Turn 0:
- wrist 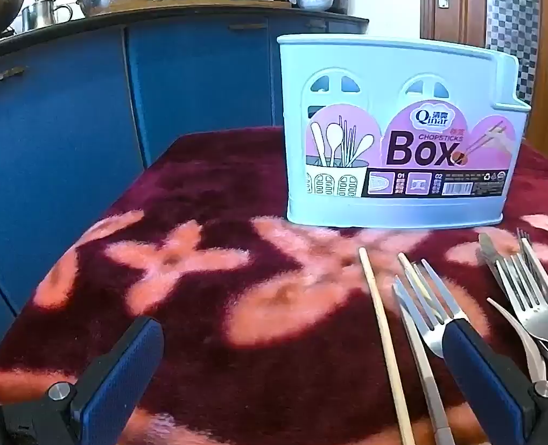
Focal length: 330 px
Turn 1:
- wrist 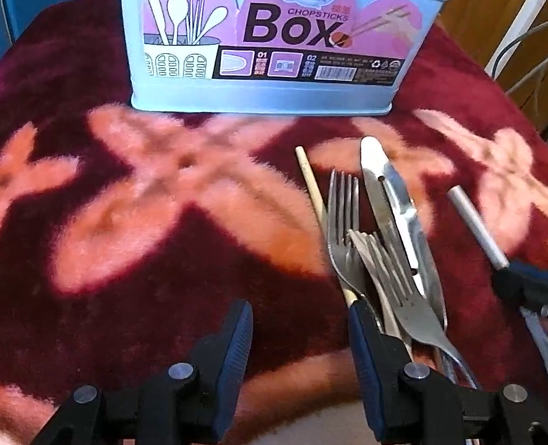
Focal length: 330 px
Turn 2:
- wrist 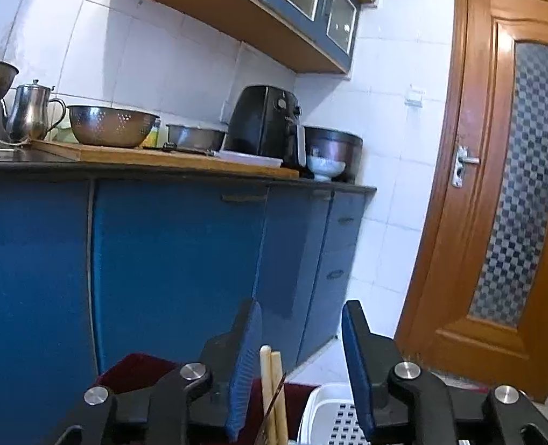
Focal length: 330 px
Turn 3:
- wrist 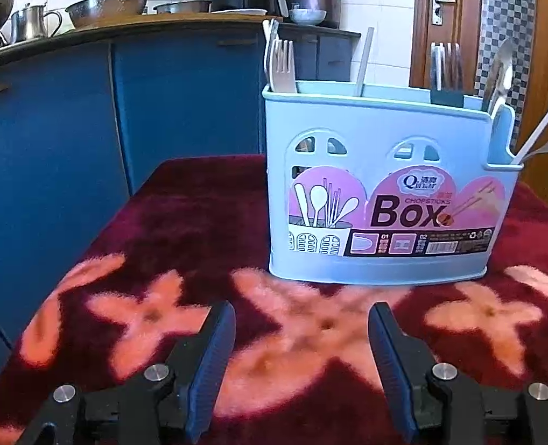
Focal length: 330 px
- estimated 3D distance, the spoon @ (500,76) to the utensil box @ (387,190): 15.0 centimetres
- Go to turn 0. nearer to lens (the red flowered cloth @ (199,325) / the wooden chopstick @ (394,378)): the wooden chopstick
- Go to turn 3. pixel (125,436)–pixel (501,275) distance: 28.9 centimetres
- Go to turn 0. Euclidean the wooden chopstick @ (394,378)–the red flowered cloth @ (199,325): 9.8 centimetres
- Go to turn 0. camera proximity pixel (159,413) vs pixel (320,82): pixel (159,413)
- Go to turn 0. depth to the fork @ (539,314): 12.7 centimetres
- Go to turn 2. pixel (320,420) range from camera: 26.0 centimetres
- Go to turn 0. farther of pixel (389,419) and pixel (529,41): pixel (529,41)
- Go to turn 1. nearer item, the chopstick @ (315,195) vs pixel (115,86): the chopstick @ (315,195)
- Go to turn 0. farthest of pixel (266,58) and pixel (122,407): pixel (266,58)
